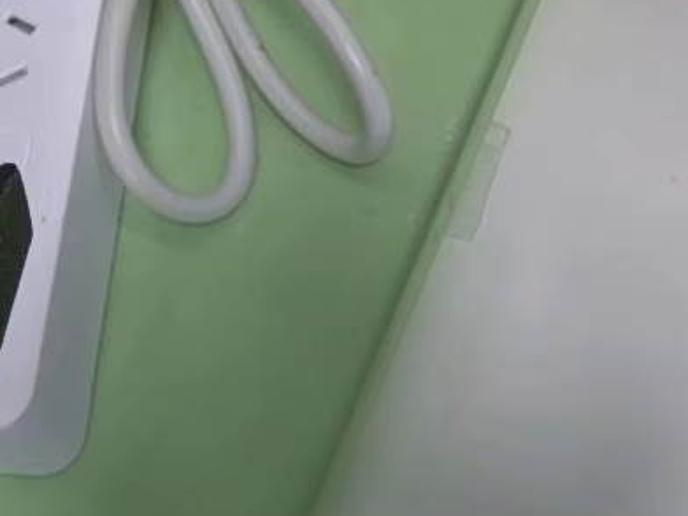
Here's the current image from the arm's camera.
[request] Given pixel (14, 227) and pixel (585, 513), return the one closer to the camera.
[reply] pixel (14, 227)
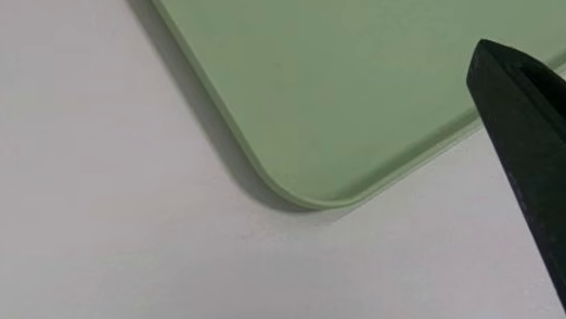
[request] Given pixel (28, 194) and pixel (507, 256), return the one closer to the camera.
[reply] pixel (28, 194)
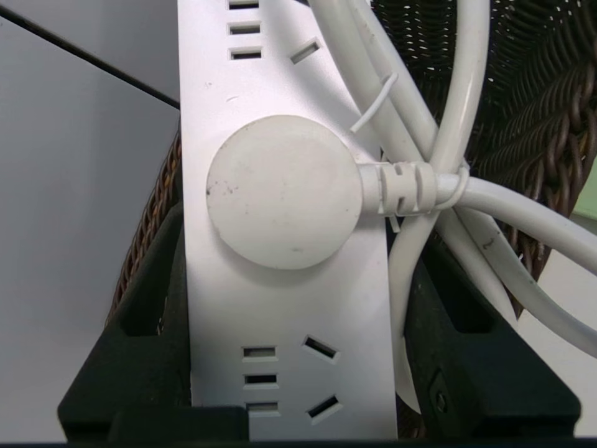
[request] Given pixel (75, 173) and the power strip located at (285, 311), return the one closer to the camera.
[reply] the power strip located at (285, 311)
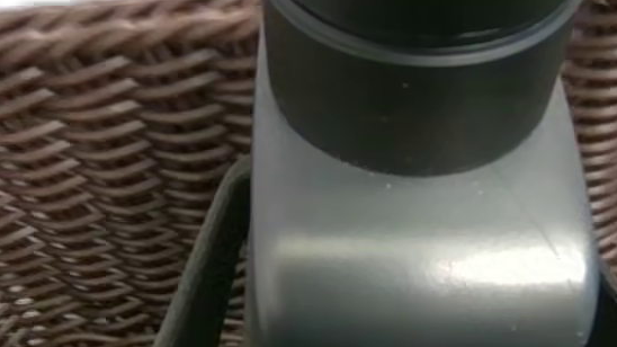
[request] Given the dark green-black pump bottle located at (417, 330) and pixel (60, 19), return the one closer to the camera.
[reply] the dark green-black pump bottle located at (417, 330)
